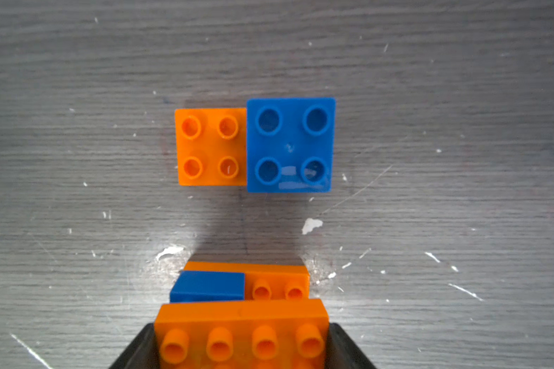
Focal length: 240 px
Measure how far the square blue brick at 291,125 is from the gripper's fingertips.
About 0.077 metres
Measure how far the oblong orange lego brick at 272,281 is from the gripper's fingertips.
About 0.025 metres
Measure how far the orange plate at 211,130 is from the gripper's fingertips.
About 0.081 metres
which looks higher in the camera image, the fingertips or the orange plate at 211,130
The orange plate at 211,130
